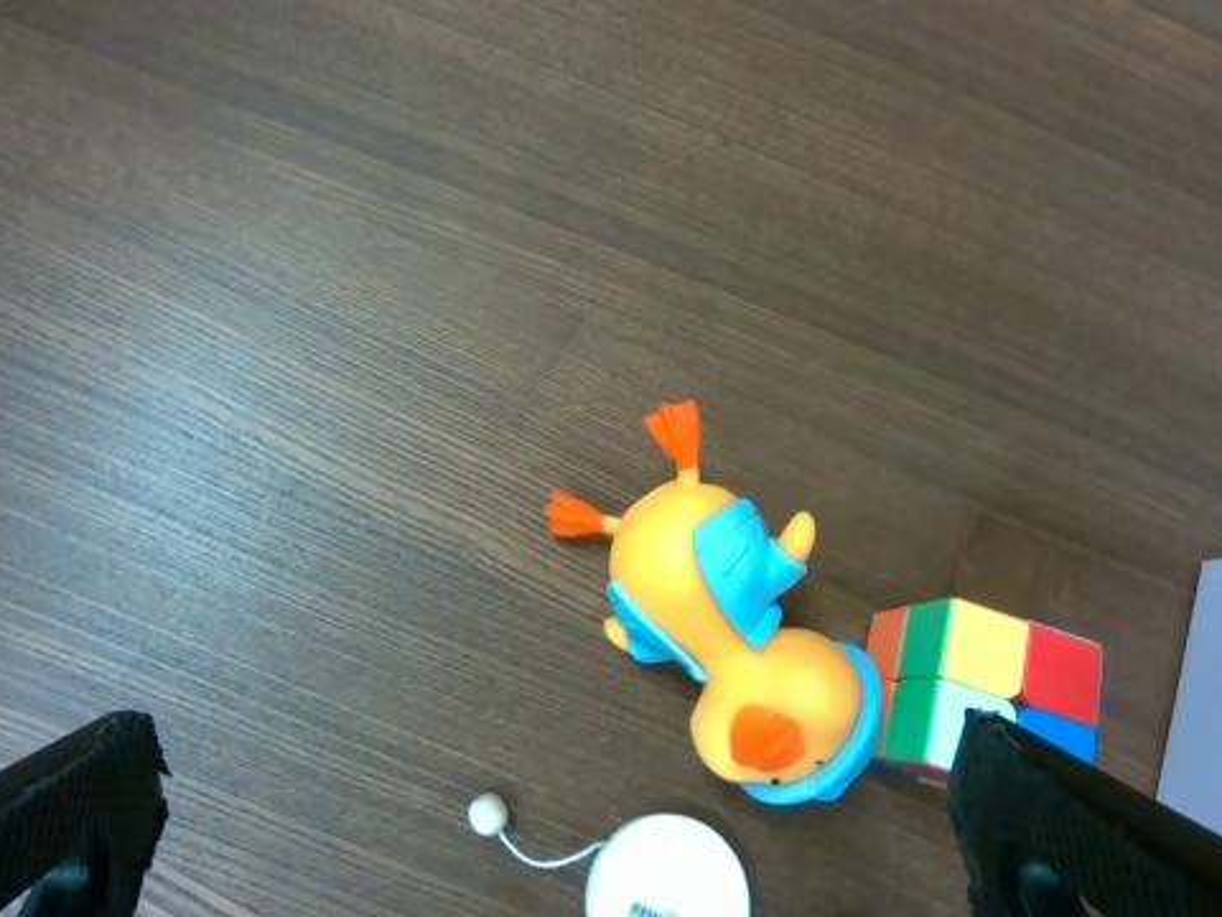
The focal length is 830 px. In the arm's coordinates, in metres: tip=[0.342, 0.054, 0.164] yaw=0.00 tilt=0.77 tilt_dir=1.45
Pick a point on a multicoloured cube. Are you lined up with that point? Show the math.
Multicoloured cube: pixel (963, 661)
Spot straight below the gripper: (491, 734)
Error right in the image: about 0.134 m
Error up in the image: about 0.022 m
Image right, in the arm's axes = (cos(yaw), sin(yaw)) = (cos(0.00), sin(0.00)) = (1.000, 0.000)
Image up, in the arm's axes = (-sin(yaw), cos(yaw)) = (0.000, 1.000)
Move = error right * image right + error up * image up = 0.134 * (1.000, 0.000) + 0.022 * (0.000, 1.000) = (0.134, 0.022) m
New position = tip + move = (0.342, 0.054) + (0.134, 0.022) = (0.476, 0.076) m
Distance to move = sqrt(0.134^2 + 0.022^2) = 0.136 m
Lined up (within 0.02 m)? 0.136 >= 0.02, so no
